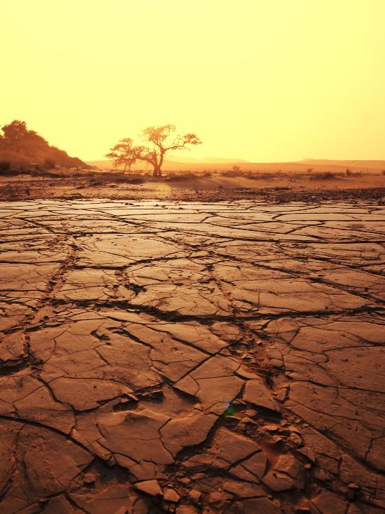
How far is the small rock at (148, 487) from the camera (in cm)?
103.0
